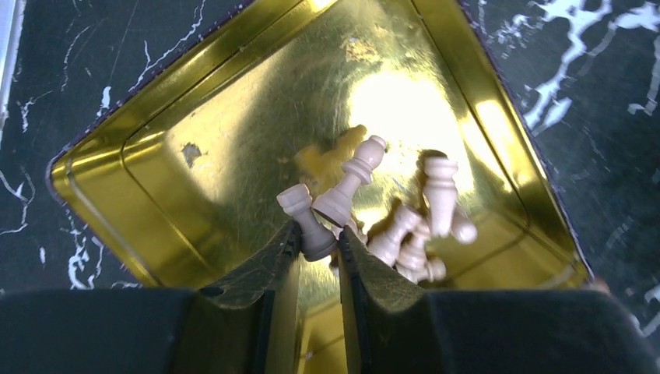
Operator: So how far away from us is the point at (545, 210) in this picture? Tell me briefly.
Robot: 15.2 centimeters, roughly.
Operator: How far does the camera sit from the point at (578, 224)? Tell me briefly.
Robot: Close to 19.1 centimeters.
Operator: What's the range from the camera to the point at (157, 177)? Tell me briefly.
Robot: Approximately 18.3 centimeters.
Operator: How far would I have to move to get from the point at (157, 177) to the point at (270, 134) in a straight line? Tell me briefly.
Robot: About 6.7 centimeters, straight-line.
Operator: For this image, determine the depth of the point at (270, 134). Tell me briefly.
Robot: It's 17.5 centimeters away.
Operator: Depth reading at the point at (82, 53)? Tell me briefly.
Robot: The point at (82, 53) sits about 17.0 centimeters away.
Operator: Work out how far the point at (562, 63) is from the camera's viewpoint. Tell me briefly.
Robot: Roughly 16.7 centimeters from the viewpoint.
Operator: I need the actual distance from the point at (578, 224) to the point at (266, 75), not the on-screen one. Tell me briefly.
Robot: It comes to 19.2 centimeters.
